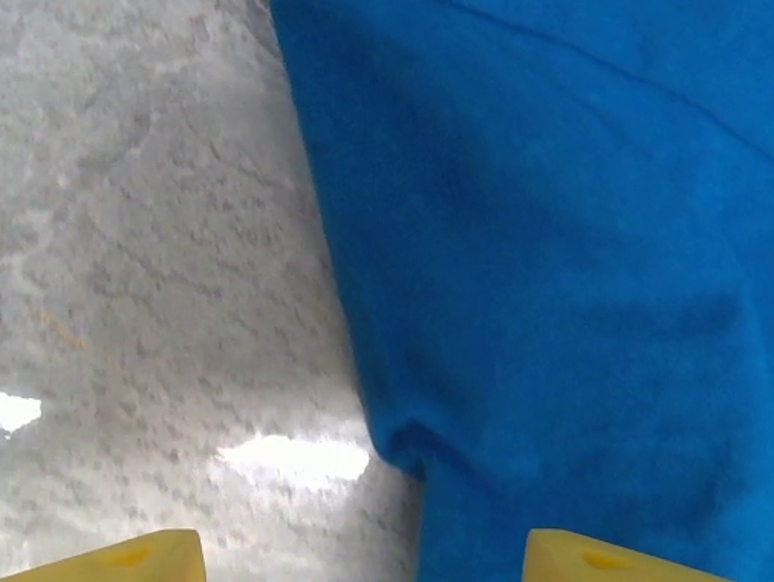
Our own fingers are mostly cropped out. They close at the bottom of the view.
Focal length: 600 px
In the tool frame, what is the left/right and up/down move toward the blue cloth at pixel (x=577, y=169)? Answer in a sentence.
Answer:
Move 3.9 cm right and 5.2 cm up.
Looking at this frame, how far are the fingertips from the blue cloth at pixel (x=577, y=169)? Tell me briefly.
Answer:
roughly 7.9 cm
